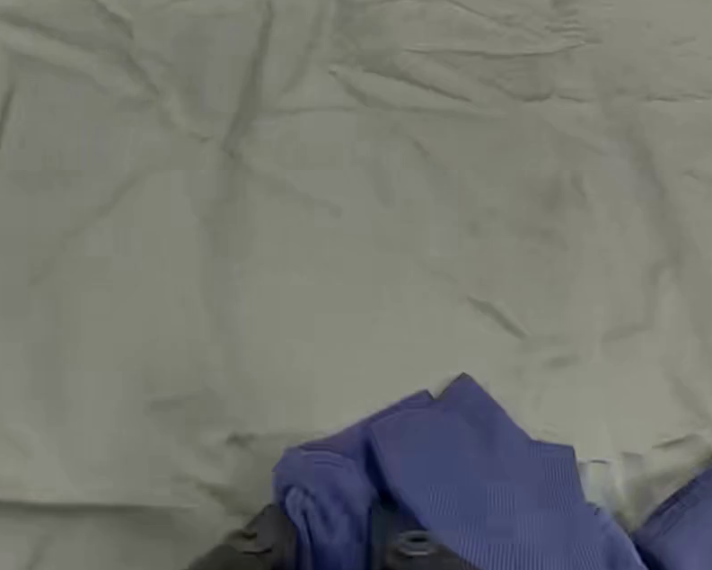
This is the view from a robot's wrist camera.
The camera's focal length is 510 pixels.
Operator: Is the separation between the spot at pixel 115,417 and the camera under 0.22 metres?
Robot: yes
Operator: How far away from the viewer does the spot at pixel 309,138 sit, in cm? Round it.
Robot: around 17 centimetres
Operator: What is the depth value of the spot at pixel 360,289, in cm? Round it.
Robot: around 15 centimetres
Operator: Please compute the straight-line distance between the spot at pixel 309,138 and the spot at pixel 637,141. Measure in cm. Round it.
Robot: around 15 centimetres
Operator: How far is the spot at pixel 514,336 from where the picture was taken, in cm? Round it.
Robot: around 15 centimetres
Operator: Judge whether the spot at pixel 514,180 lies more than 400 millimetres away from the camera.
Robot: no
